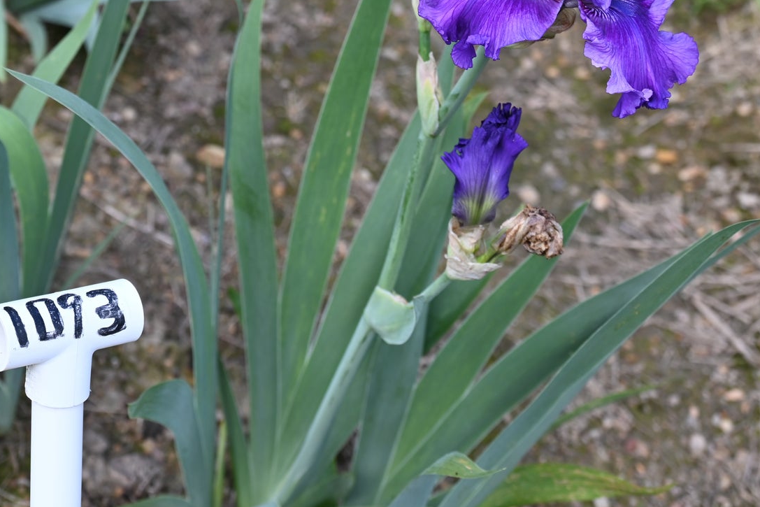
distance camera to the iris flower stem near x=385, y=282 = 33.8 inches
